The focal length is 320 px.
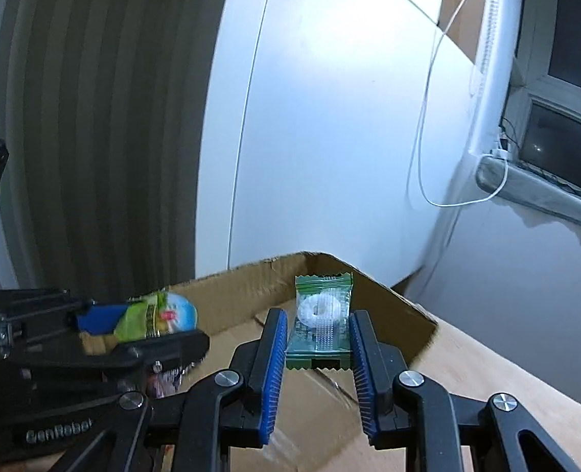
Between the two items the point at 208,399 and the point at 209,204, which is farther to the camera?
the point at 209,204

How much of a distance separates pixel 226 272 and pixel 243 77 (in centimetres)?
16.7

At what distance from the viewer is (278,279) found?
0.330 m

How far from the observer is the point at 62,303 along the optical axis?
0.464 ft

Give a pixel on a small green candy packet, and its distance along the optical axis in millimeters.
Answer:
(321,319), 121 millimeters

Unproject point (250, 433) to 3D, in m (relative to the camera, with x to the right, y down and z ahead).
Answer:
(-0.010, 0.046, 0.063)

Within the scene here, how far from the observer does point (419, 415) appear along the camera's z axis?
6.0 cm

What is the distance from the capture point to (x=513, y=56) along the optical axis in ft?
2.300

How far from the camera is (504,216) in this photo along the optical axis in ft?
2.001

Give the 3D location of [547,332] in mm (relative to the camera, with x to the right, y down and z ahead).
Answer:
(610, 233, 543)

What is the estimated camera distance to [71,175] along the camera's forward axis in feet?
0.876

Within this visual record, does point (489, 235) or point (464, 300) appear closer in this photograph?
point (489, 235)

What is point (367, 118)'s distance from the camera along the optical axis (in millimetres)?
348

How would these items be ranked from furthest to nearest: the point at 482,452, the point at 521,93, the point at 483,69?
the point at 521,93 → the point at 483,69 → the point at 482,452

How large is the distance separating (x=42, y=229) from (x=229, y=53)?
0.864ft

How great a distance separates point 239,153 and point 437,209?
0.570 m

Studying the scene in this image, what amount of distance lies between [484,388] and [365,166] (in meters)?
0.304

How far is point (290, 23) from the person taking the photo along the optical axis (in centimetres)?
21.6
